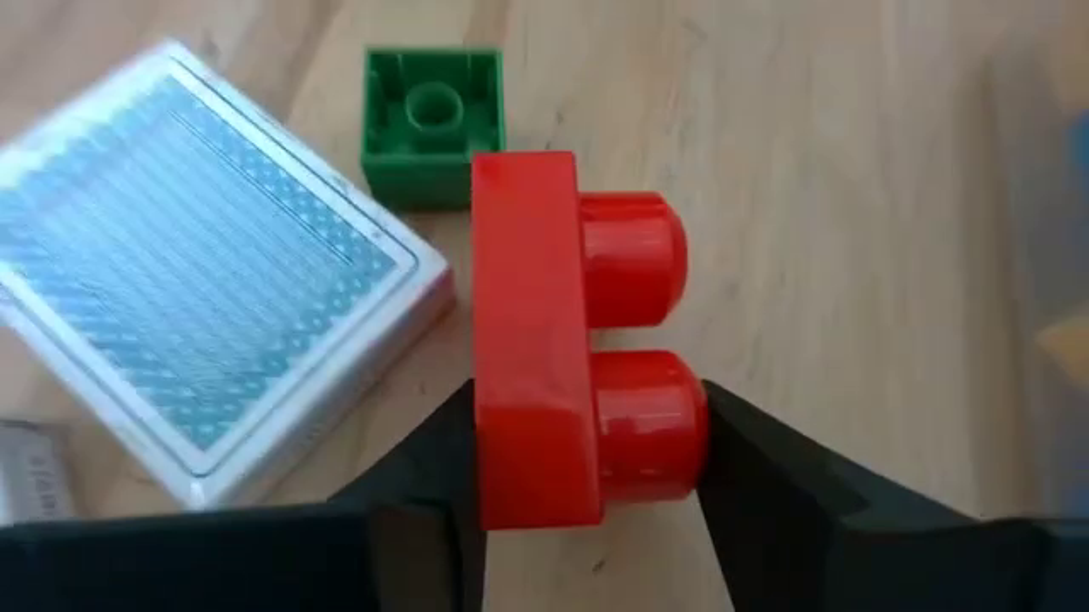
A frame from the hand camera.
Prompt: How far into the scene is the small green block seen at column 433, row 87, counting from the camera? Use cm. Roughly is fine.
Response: 13

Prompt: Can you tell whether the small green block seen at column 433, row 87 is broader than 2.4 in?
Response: No

